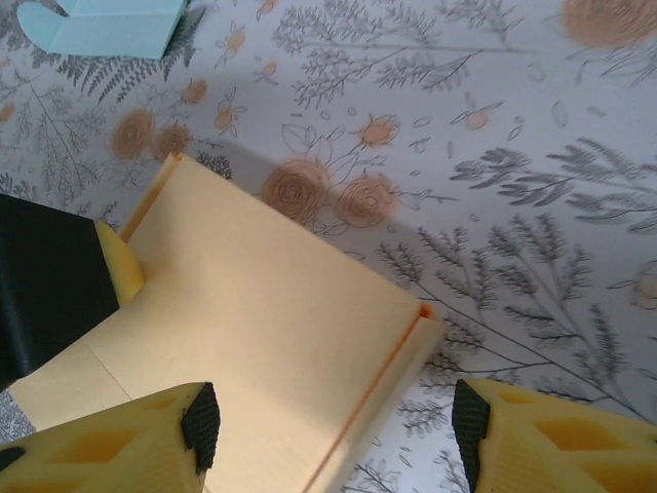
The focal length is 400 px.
Query: Estimate the camera's range to the blue box at (113, 26).
(1) 17.7 centimeters
(2) 32.9 centimeters
Result: 2
Query: Would you say the surface at (348, 276) sits under 9 centimeters away from the camera?
(1) Yes
(2) No
Result: 2
Query: what is distance between the surface at (271, 397) and the blue box at (113, 26)
(1) 72.9 centimeters
(2) 33.7 centimeters
Result: 2
Query: How far off is the surface at (437, 153) from whoever took this picture?
(1) 19.2 centimeters
(2) 28.5 centimeters
Result: 1
Query: What distance separates the surface at (437, 153) from the surface at (201, 201)?
(1) 50.5 centimeters
(2) 24.1 centimeters
(3) 11.5 centimeters
Result: 3
Query: Depth estimate for the surface at (481, 96), please.
(1) 9.7 centimeters
(2) 19.1 centimeters
Result: 2
